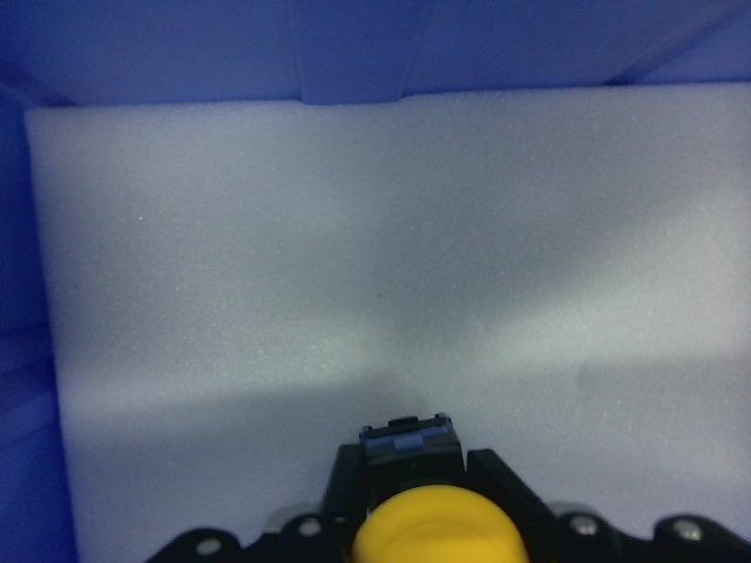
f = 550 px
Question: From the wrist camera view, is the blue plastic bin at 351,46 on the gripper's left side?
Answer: yes

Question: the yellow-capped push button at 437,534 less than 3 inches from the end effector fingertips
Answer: yes

